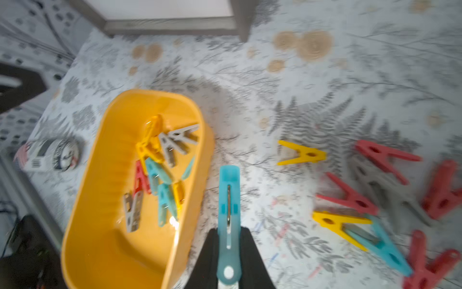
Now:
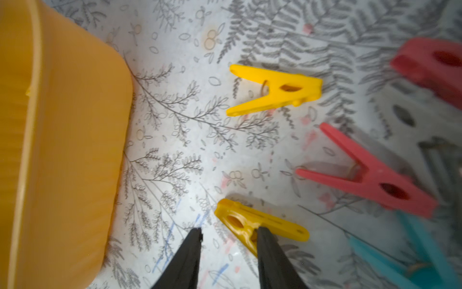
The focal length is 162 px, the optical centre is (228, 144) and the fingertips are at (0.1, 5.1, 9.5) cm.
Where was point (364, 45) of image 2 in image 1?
[342, 137]
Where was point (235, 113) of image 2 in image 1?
[281, 164]
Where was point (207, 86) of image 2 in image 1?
[261, 147]
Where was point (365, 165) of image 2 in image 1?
[348, 192]
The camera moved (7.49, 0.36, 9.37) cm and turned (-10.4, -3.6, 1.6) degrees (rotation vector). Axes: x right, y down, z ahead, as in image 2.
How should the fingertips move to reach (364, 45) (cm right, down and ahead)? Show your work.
Match in image 1: (342, 137)
Lens distortion: small
With the camera's turn undone = (342, 137) rotated by (10.4, 3.6, -1.6) degrees = (361, 102)
Shift in y = 102 - 45 = 57 px
Pixels from centre = 102 - 144 = -42 px
Depth = (focal length * move down - pixels from centre * move ahead) / shift = (162 * 0.36 - (-42) * 9.37) / 57 = (58.32 - (-393.54)) / 57 = 451.86 / 57 = 7.9 cm
Right of the camera ~ 6.7 cm
Down from the camera ~ -4.5 cm
Offset = (right, down, depth) - fingertips = (6.7, -4.5, 7.9) - (0.1, 5.1, 9.5) = (6.6, -9.6, -1.6) cm
Would the fingertips close on that exact spot? no
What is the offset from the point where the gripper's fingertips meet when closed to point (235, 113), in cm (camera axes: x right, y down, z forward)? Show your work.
Match in image 1: (281, 164)
Lens distortion: small
With the camera's turn undone = (281, 164) rotated by (10.4, 3.6, -1.6) degrees = (292, 133)
Shift in x = 292 - 235 = 57 px
Pixels from centre = 292 - 228 = 64 px
Depth = (focal length * move right - pixels from centre * move ahead) / shift = (162 * 7.49 - 64 * 9.37) / 57 = (1213.38 - 599.68) / 57 = 613.7 / 57 = 10.8 cm
Right of the camera ~ 0.4 cm
Down from the camera ~ -1.9 cm
Offset = (right, down, depth) - fingertips = (0.4, -1.9, 10.8) - (0.1, 5.1, 9.5) = (0.3, -7.0, 1.3) cm
Would the fingertips close on that exact spot? no
